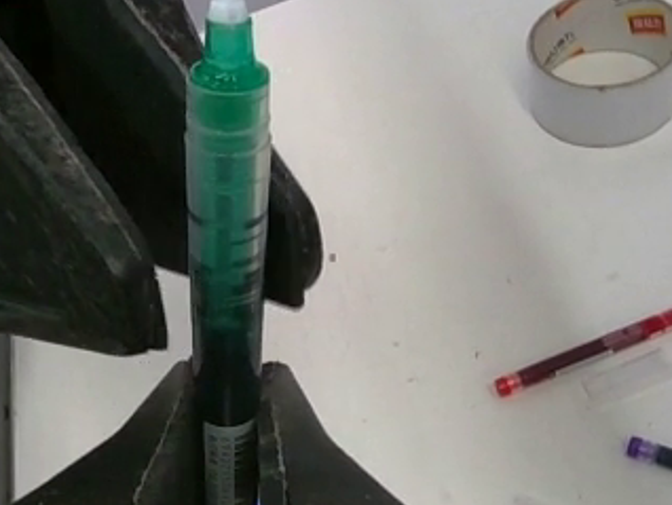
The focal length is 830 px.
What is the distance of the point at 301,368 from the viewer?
0.45 metres

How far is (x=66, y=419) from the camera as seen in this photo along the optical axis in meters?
0.47

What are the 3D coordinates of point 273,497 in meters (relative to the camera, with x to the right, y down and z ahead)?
(-0.007, 0.026, 0.087)

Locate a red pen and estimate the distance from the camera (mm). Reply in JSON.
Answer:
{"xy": [611, 345], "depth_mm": 414}

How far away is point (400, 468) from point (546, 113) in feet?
0.74

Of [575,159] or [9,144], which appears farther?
[575,159]

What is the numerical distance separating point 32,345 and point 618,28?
405 millimetres

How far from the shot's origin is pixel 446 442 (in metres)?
0.41

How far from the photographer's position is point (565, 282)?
1.464 feet

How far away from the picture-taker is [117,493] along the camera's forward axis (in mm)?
85

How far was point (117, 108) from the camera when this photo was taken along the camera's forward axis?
0.14 meters

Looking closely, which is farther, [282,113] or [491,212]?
[282,113]

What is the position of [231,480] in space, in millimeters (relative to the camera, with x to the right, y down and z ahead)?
(-16, 35, 124)

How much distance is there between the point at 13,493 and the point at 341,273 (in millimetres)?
223

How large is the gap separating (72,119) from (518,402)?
12.46 inches

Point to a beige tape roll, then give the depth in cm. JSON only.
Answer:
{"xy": [609, 62], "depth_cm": 51.6}

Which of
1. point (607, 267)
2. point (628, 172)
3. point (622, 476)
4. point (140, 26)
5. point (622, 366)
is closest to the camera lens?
point (140, 26)

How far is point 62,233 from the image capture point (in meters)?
0.11

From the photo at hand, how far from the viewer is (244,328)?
0.11 meters
